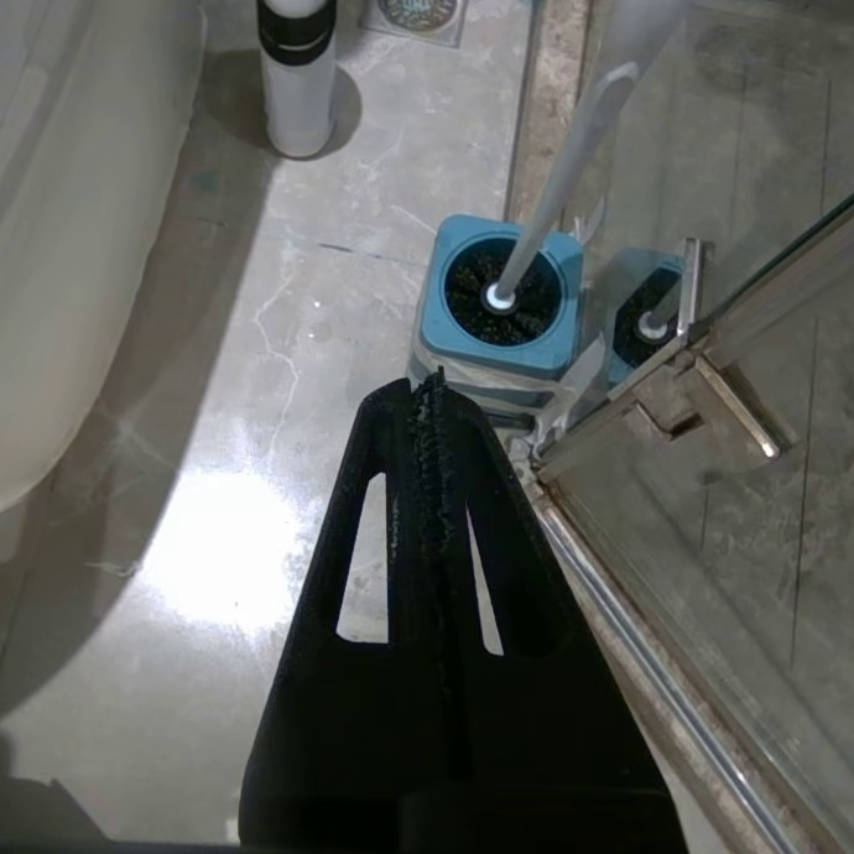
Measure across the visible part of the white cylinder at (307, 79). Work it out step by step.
Real span: about 6.0 cm
Edge pixels: (263, 79), (336, 79)
Apparent span = 336 - 263 = 73 px
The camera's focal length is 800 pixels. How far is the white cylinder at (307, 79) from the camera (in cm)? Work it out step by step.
Distance = focal length * real span / apparent span = 800 * 6.0 / 73 = 65.8 cm
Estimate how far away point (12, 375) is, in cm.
52.4
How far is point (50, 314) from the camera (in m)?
0.550
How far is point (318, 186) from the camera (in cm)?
73.9
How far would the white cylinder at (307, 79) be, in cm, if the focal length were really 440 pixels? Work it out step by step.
Distance = focal length * real span / apparent span = 440 * 6.0 / 73 = 36.2 cm
